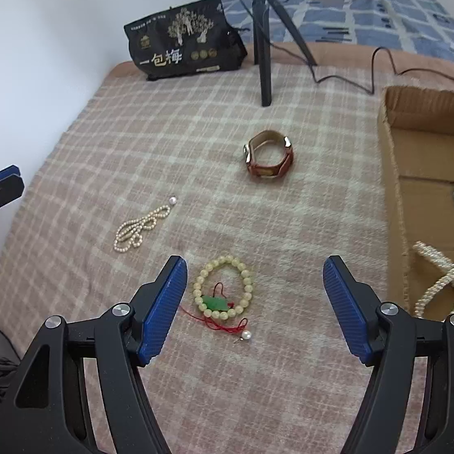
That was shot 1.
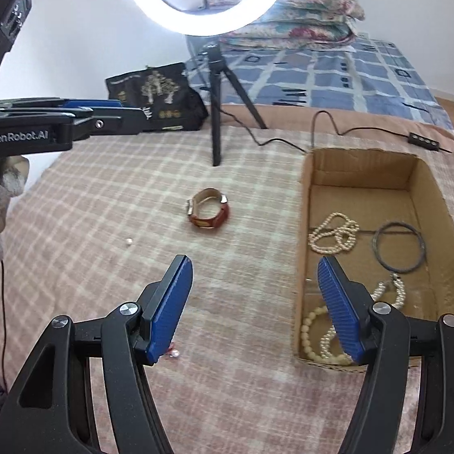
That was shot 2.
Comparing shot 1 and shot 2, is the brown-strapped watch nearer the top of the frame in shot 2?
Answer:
No.
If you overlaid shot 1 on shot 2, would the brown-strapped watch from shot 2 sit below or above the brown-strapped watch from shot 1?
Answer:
Below.
